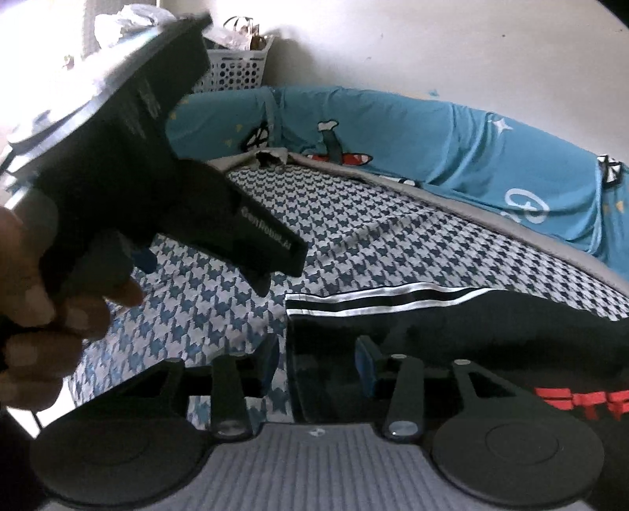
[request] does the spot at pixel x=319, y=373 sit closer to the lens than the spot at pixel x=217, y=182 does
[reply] No.
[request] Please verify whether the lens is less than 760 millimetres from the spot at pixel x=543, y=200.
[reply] Yes.
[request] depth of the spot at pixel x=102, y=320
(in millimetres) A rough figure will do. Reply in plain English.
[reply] Looks like 105 millimetres.
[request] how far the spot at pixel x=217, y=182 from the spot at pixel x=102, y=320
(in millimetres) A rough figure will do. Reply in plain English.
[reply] Approximately 81 millimetres.
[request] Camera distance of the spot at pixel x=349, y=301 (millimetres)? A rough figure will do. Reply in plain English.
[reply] About 243 millimetres.
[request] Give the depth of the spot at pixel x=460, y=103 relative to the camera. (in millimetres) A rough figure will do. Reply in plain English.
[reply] 448 millimetres.
